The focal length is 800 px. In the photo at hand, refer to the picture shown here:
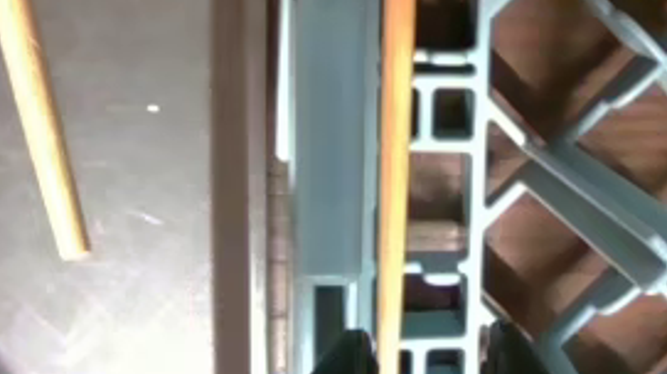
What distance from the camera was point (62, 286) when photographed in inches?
8.58

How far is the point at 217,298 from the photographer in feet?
0.719

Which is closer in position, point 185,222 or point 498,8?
point 498,8

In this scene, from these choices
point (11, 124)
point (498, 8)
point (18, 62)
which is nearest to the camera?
point (18, 62)

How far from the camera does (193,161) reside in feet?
0.691

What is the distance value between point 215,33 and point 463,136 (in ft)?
0.222

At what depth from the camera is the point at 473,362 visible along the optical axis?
0.690ft

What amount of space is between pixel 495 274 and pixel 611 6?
80mm

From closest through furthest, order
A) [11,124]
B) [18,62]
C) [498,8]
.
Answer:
[18,62], [498,8], [11,124]

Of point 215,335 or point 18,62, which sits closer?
point 18,62

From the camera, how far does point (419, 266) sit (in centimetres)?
20.7

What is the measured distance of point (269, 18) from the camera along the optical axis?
202mm

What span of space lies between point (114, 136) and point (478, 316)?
0.341 feet

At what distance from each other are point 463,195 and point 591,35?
55mm

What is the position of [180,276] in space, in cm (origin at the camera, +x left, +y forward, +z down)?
(3.9, 21.8, 2.3)

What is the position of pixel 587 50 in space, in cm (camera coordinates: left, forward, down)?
(-6.8, 20.6, -3.6)

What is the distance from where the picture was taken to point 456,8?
20.0cm

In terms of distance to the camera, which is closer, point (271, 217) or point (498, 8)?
point (498, 8)

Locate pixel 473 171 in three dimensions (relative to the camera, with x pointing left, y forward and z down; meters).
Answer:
(-0.035, 0.198, -0.004)

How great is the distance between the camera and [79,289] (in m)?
0.218

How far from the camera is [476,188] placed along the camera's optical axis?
198mm

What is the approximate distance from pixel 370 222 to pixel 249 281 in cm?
10.9
